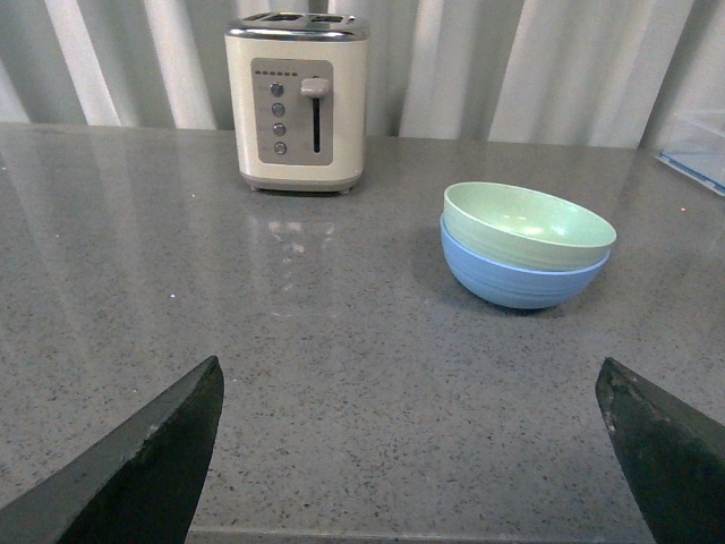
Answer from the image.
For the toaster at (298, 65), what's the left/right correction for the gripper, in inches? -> 2.9 in left.
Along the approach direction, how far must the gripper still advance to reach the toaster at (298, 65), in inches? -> ~17.0 in.
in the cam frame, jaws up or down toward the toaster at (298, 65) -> Up.
